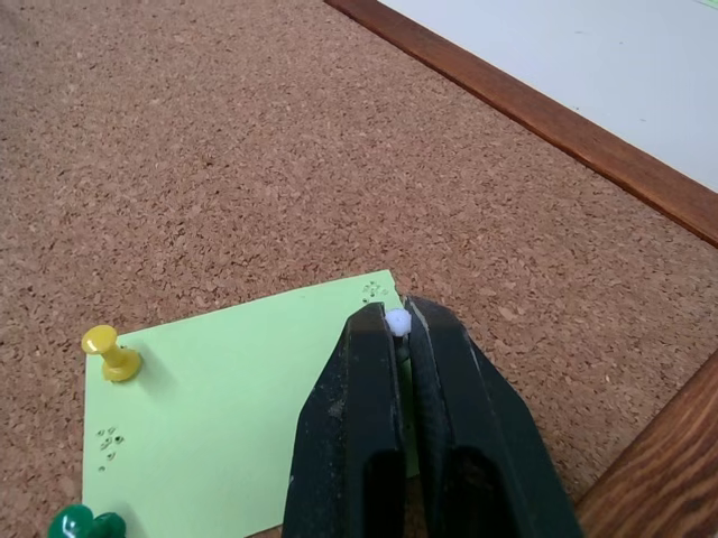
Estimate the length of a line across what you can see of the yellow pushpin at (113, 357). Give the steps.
Physical size ≈ 1.5 cm
Endpoints: (87, 331), (133, 377)
Apparent size = √((133 − 87)² + (377 − 331)²) = 65 px
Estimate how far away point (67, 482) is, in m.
0.087
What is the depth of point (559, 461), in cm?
8.9
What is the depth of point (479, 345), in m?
0.105
